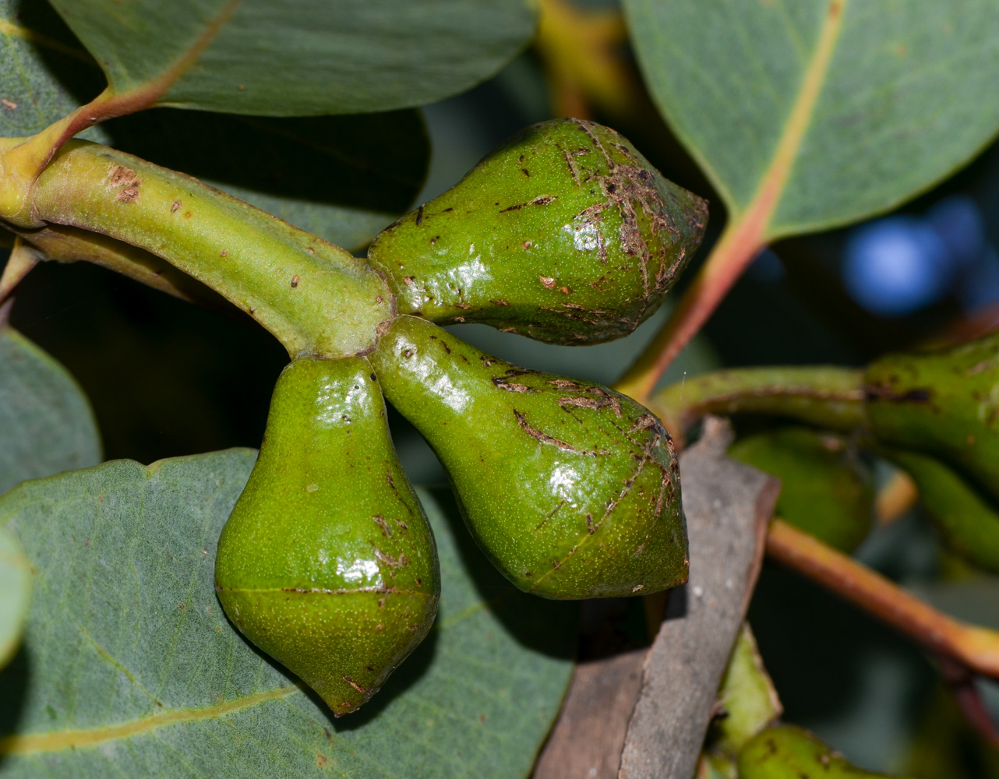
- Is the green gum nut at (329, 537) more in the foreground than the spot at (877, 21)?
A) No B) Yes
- B
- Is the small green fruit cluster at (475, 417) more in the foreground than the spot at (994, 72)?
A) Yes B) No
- A
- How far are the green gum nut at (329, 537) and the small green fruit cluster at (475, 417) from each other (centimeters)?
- 1.2 cm.
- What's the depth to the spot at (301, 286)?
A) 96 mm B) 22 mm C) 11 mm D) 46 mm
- A
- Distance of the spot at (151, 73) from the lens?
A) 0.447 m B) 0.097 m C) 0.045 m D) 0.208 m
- B
